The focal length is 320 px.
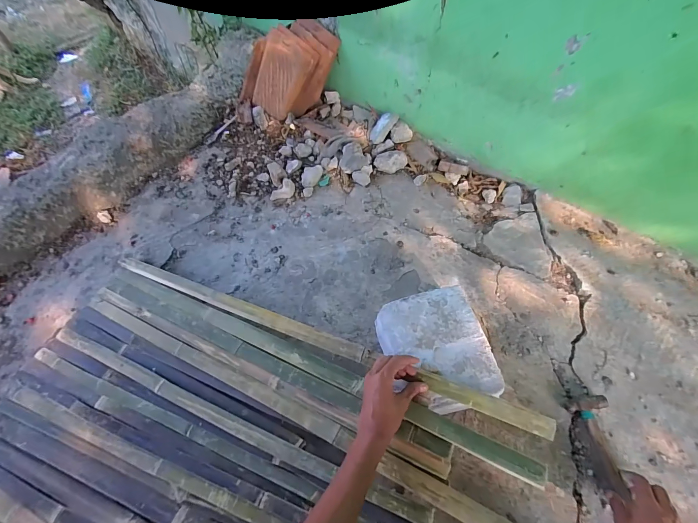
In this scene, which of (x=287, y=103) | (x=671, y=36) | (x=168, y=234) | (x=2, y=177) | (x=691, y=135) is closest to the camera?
(x=671, y=36)

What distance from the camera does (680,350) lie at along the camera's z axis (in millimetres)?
689

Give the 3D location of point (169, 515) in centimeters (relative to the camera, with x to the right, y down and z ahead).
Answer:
(-30.4, 43.1, 54.9)

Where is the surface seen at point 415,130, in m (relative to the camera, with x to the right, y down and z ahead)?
(0.227, -0.444, 1.098)

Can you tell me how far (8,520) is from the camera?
56.6 centimetres

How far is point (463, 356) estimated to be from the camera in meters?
0.608

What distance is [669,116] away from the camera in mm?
652

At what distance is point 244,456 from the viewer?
57.8 centimetres

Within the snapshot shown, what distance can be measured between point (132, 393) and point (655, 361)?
1090 millimetres

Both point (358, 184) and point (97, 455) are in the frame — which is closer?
point (97, 455)

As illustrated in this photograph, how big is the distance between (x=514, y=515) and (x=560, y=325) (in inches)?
15.59

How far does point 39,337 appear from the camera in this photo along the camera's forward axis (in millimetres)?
783

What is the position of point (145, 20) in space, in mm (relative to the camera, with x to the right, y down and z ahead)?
(-1256, -1488, 1999)

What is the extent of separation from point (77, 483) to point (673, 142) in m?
1.341

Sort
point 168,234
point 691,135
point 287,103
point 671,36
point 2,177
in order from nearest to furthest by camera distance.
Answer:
point 671,36, point 691,135, point 168,234, point 287,103, point 2,177

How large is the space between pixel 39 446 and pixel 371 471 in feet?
2.153

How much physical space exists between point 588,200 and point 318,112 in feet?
3.037

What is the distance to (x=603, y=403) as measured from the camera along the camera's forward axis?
62.6cm

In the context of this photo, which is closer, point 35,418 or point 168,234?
point 35,418

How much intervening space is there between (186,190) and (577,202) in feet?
3.871

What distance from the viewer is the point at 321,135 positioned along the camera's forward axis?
112.9cm

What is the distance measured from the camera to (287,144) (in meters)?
1.130

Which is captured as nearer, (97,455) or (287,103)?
(97,455)
